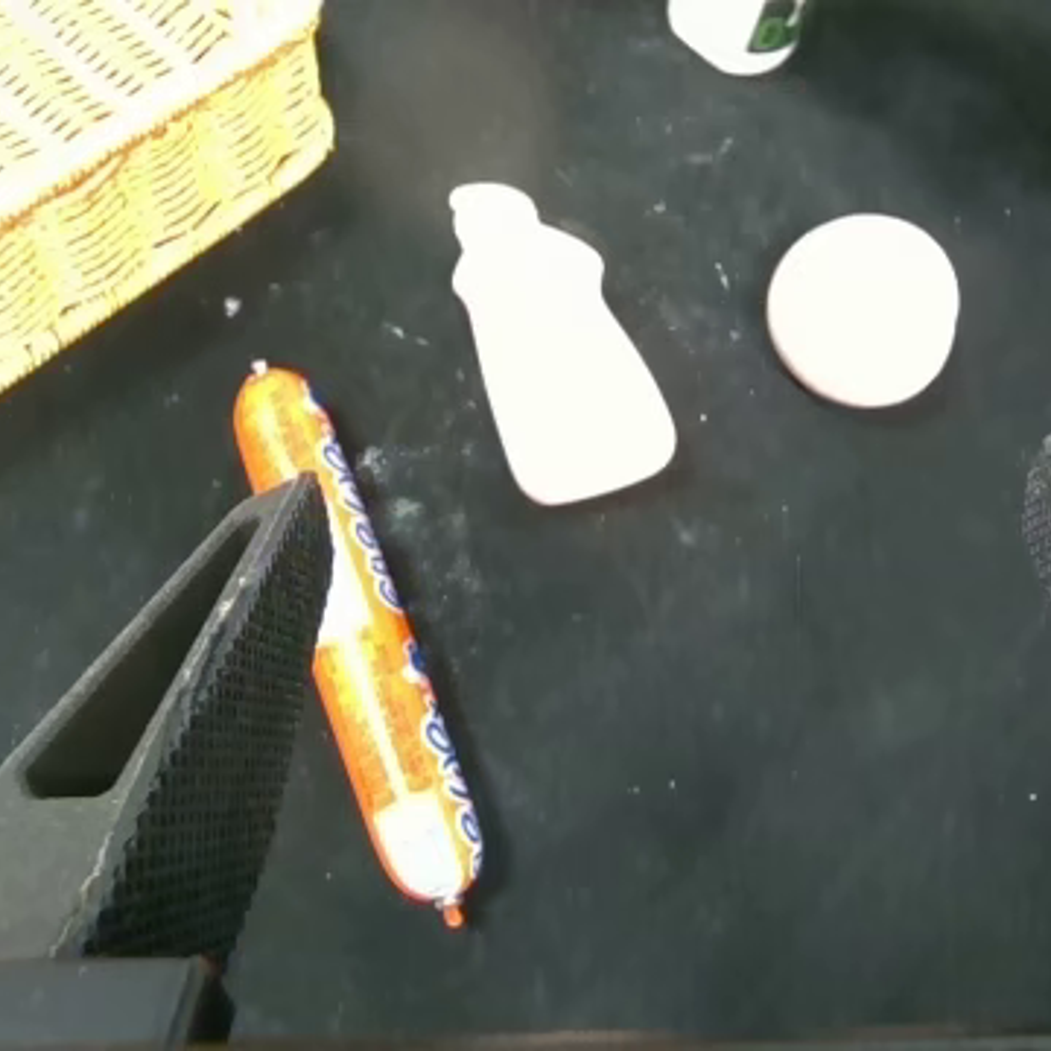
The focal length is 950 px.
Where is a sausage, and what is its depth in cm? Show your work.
Pixel: (354, 658)
Edges: (260, 365), (458, 927)
Apparent size = √((458 − 260)² + (927 − 365)²) = 596 px
True size ≈ 17.5 cm
Distance from the camera = focal length × true size ÷ apparent size = 950 × 17.5 ÷ 596 = 27.9 cm
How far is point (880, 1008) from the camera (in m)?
0.27
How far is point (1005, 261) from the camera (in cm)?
38.6
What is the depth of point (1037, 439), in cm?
35.6
